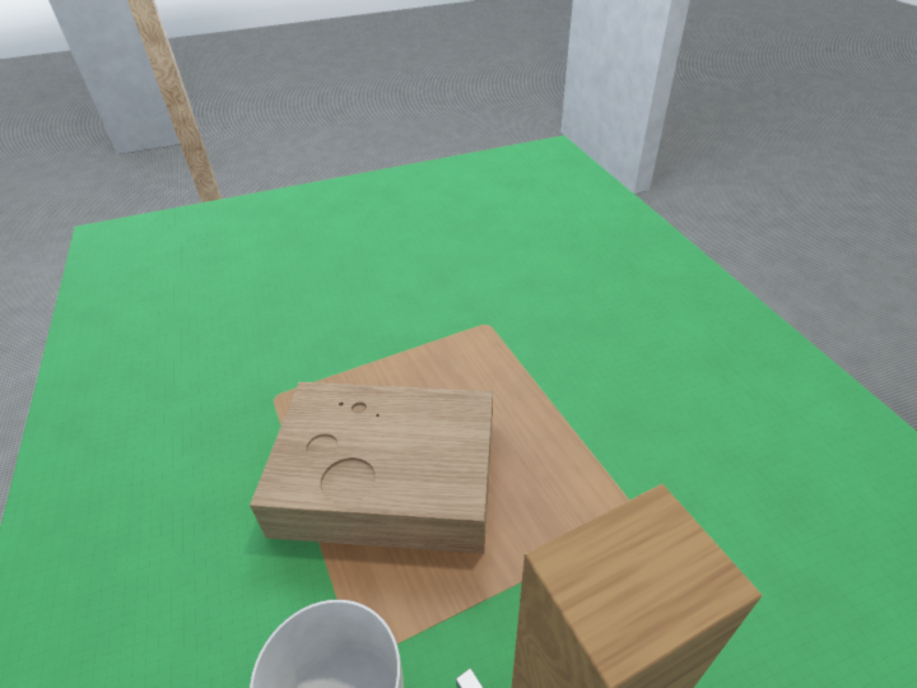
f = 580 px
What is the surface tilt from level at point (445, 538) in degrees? 90°
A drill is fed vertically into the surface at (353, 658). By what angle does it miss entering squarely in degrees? 0°
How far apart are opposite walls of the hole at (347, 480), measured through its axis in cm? 4.7 cm
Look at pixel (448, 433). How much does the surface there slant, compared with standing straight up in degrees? 90°
